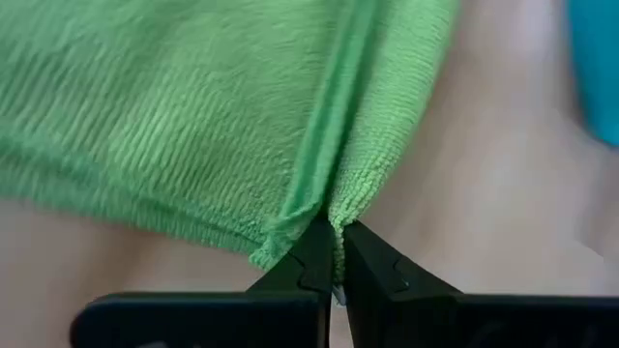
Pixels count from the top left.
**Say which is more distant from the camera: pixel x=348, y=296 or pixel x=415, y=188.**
Pixel x=415, y=188.

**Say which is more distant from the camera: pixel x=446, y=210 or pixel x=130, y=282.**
Pixel x=446, y=210.

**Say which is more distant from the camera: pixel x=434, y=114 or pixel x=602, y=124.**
Pixel x=602, y=124.

